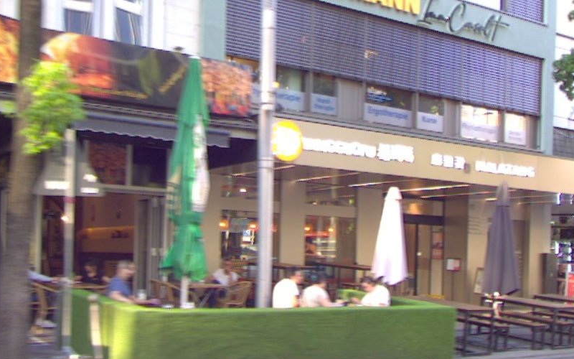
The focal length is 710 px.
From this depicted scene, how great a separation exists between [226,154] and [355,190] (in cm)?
474

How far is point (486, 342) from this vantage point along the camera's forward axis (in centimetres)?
1256

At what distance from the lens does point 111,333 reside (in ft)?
27.0

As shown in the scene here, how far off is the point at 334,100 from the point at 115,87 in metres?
6.87

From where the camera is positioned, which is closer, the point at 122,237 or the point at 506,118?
the point at 122,237

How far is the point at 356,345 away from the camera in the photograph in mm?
9985

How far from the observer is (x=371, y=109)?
1784 centimetres

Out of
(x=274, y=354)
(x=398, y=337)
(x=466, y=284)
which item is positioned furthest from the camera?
(x=466, y=284)

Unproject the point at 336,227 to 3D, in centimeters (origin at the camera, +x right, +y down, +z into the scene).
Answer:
(119, 115, 1775)

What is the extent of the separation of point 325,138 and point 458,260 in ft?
25.6

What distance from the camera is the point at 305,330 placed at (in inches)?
371

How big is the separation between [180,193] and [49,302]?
10.3 feet

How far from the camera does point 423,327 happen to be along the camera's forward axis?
10.8 m

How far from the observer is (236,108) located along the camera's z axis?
12.7 meters

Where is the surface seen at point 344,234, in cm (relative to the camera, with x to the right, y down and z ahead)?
(138, 130, 1759)

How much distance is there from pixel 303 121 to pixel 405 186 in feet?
28.7

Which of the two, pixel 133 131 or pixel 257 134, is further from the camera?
pixel 257 134

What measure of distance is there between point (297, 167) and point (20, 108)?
30.0ft

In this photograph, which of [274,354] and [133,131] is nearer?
[274,354]

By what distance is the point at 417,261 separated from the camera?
2070 centimetres

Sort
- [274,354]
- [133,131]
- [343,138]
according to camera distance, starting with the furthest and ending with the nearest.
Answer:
[343,138], [133,131], [274,354]

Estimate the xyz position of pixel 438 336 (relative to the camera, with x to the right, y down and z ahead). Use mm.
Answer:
(2286, 2322, 11005)

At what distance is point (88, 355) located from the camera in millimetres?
8768
